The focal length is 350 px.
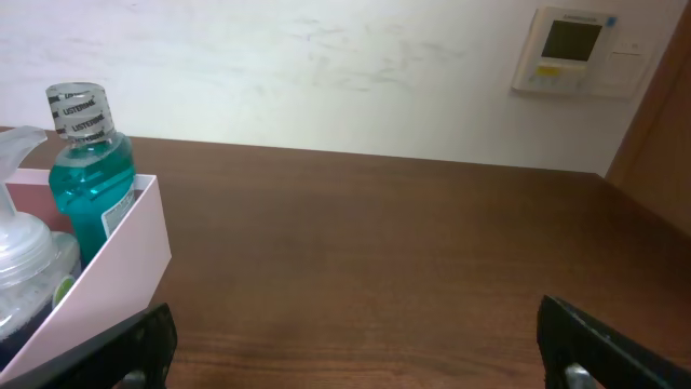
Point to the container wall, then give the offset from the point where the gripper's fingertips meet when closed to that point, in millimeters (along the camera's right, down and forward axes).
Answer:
(119,259), offset (-155, 11, 147)

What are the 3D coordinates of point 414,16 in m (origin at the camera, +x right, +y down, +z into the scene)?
(0.107, -0.263, 0.520)

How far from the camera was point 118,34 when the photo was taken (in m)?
0.515

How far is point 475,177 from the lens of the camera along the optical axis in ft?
1.970

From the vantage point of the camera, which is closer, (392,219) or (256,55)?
(392,219)

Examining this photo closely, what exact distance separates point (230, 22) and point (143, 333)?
537 mm

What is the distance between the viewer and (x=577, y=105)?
1.956 feet

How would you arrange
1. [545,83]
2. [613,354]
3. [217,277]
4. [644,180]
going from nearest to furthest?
1. [613,354]
2. [217,277]
3. [545,83]
4. [644,180]

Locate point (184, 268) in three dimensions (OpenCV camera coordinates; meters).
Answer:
(-0.155, 0.073, 0.341)

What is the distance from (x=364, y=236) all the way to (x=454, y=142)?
0.302m

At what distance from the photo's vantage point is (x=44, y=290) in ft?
0.587

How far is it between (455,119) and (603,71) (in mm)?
244

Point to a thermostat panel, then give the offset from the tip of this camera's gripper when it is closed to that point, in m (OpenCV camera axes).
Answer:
(571, 49), offset (0.356, -0.259, 0.444)

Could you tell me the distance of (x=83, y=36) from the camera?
1.685 ft

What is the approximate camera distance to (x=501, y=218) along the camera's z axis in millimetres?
490

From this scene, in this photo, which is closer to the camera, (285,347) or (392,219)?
(285,347)

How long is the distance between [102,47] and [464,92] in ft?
1.869

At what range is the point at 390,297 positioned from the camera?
13.28 inches

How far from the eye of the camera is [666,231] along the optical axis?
510 mm
